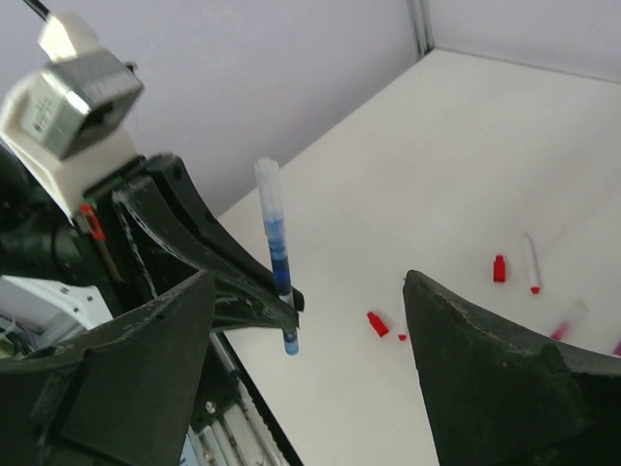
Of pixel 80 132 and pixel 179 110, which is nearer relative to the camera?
pixel 80 132

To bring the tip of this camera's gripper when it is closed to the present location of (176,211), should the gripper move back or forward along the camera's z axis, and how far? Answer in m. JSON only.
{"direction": "forward", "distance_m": 0.066}

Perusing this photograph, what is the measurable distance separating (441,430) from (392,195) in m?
0.52

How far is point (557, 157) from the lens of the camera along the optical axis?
535 mm

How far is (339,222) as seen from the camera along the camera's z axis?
0.61 m

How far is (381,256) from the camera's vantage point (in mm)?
536

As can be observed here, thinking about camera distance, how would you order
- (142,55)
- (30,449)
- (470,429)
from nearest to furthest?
(30,449) < (470,429) < (142,55)

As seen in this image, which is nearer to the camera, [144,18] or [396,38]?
[144,18]

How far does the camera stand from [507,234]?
0.49 m

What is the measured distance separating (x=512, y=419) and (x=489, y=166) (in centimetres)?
56.4

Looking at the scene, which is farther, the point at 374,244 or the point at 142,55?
the point at 142,55

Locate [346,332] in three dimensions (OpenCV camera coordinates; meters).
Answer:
(0.042, 0.127, 0.483)

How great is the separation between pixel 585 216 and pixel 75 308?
2.030ft

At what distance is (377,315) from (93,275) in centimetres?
35.5

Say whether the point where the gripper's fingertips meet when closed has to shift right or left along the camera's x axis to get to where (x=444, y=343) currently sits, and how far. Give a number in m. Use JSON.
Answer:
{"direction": "right", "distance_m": 0.038}

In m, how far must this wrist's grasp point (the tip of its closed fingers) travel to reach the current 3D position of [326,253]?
0.43

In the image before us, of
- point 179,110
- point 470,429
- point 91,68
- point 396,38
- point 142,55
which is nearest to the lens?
point 470,429

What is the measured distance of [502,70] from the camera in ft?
2.31

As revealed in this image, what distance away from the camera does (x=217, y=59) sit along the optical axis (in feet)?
2.16

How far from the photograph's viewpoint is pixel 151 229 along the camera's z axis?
18.9cm

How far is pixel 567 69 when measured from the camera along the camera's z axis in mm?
649

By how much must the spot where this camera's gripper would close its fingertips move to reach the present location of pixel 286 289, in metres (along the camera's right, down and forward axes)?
(-0.014, 0.017, 0.073)

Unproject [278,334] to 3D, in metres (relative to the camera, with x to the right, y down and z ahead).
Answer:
(-0.048, 0.139, 0.519)

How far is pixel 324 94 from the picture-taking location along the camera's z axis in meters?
0.81

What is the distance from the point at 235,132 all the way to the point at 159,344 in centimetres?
69.7

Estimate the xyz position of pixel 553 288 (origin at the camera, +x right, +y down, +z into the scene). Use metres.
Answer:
(0.271, 0.063, 0.425)

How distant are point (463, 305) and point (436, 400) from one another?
0.03m
